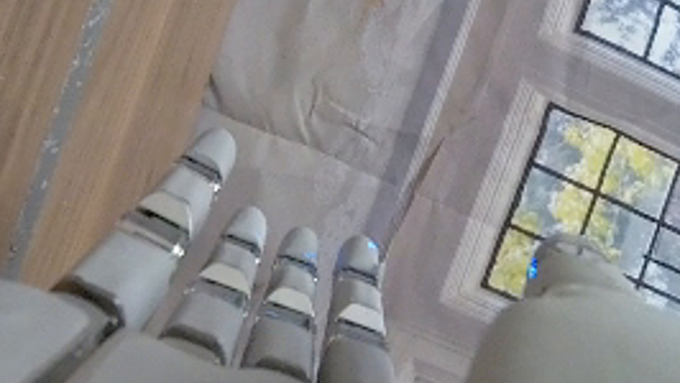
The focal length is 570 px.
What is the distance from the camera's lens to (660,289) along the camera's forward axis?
1.737 ft

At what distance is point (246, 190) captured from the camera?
498 millimetres

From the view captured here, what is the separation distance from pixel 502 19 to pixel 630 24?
117 millimetres

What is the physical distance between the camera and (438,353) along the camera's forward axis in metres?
0.501

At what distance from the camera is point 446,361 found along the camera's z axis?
50.1cm

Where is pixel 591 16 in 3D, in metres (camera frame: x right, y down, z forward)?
(0.224, -0.142, 0.532)

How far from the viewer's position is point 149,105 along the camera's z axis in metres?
0.354

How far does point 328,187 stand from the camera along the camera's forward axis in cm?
50.3

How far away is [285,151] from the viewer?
1.655 ft

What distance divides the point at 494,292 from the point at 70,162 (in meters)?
0.374

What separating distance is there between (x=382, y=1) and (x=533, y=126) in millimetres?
169

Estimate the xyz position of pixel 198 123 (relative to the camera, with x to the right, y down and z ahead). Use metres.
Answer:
(-0.126, -0.053, 0.500)

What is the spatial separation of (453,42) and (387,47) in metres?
0.059

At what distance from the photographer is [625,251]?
0.524 meters

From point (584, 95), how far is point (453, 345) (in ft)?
0.780

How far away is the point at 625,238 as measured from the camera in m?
0.525

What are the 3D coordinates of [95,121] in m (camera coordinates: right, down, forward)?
(-0.120, -0.031, 0.278)
